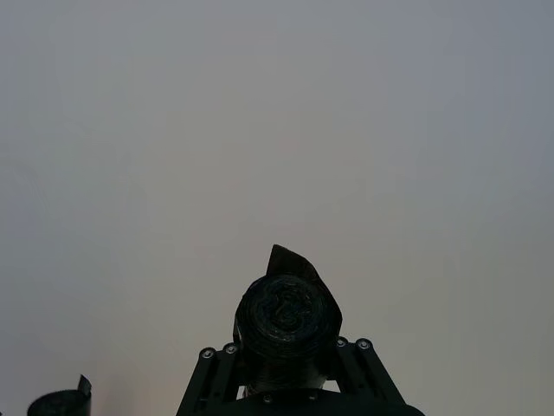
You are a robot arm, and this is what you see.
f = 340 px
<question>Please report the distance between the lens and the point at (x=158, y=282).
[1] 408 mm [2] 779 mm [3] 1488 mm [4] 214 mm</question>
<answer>1</answer>
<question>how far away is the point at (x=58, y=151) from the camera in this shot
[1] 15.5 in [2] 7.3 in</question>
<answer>1</answer>
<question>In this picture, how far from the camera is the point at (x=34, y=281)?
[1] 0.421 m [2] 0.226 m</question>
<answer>1</answer>
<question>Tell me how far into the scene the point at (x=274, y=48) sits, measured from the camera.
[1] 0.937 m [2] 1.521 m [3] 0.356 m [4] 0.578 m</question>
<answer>3</answer>
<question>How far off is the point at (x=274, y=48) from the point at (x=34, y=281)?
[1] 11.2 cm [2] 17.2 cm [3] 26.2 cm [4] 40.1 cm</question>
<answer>4</answer>
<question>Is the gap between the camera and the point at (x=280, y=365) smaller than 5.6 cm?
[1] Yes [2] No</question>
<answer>2</answer>
